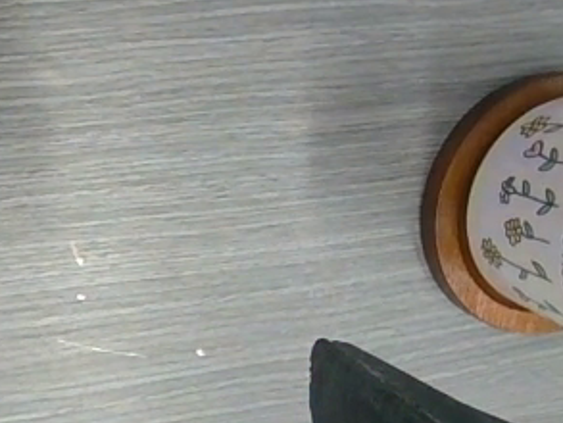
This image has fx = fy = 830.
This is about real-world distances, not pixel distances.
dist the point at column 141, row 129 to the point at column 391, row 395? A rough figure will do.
Roughly 21 cm.

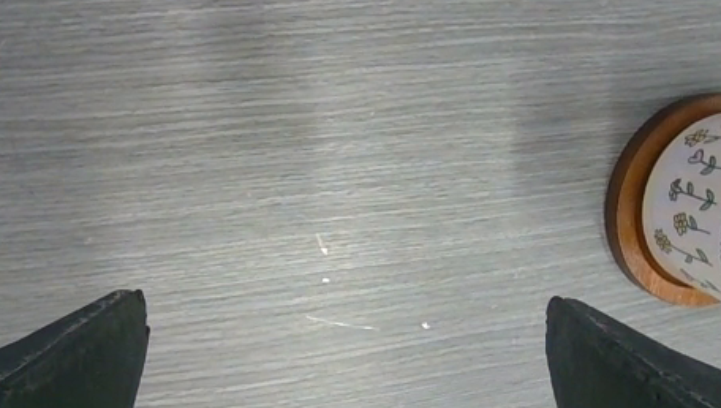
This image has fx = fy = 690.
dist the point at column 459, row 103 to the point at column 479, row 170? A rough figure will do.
Roughly 3 cm.

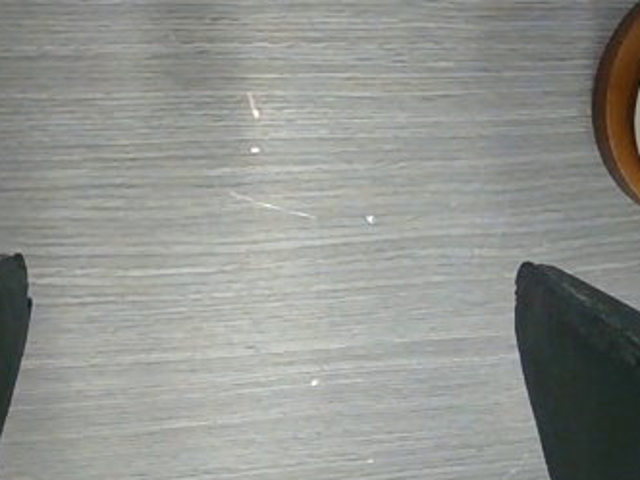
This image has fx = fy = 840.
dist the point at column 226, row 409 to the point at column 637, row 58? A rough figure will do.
Roughly 22 cm.

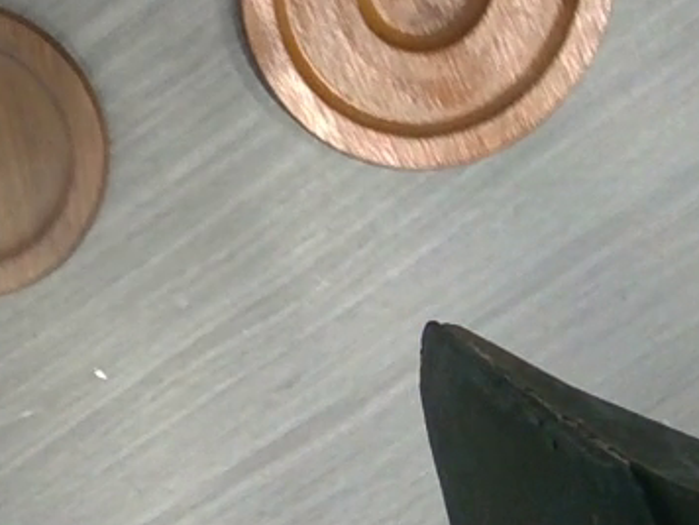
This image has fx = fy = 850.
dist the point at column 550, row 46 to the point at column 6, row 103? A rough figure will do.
Roughly 16 cm.

